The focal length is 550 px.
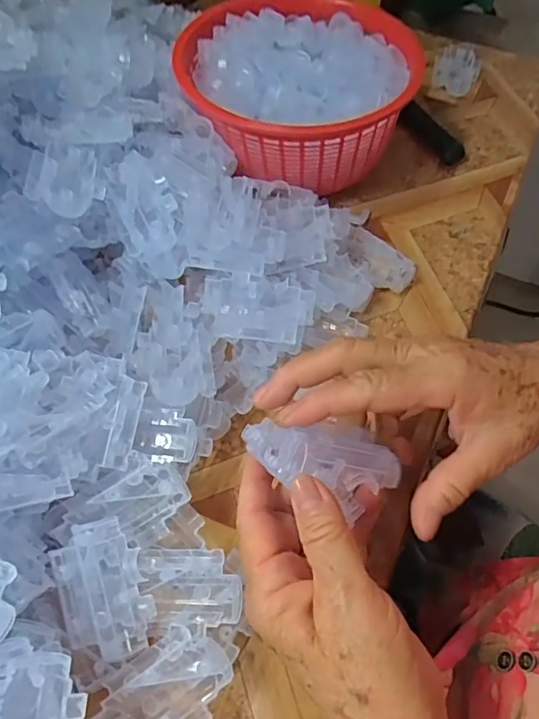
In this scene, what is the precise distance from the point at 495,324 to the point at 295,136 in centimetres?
109.6

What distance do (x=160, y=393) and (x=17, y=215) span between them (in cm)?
15.0

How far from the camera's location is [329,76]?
19.17 inches

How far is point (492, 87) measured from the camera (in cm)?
59.3

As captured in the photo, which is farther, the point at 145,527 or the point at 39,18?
the point at 39,18

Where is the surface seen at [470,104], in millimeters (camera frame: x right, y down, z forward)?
(203, -241, 577)

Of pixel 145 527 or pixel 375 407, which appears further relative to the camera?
pixel 145 527

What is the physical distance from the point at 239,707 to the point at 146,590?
3.02 inches

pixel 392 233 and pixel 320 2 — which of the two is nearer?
pixel 392 233

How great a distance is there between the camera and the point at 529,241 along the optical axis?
1335 mm

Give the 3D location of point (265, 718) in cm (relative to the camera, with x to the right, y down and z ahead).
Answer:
(-0.2, 18.4, 24.9)

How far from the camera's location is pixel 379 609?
0.199 m

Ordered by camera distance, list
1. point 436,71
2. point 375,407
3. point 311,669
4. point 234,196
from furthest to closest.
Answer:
point 436,71 > point 234,196 > point 375,407 > point 311,669

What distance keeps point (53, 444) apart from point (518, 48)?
0.678 m

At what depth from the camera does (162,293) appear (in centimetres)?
40.1

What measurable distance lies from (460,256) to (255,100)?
0.205 meters

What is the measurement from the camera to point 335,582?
0.205 meters

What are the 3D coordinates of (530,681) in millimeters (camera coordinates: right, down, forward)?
(141, 176, 256)

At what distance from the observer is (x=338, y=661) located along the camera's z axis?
19.4 cm

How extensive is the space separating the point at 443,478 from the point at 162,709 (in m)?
0.182

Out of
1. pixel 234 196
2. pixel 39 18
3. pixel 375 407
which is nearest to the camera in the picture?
pixel 375 407

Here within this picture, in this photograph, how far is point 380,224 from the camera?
1.553ft

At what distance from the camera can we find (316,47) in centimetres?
50.9
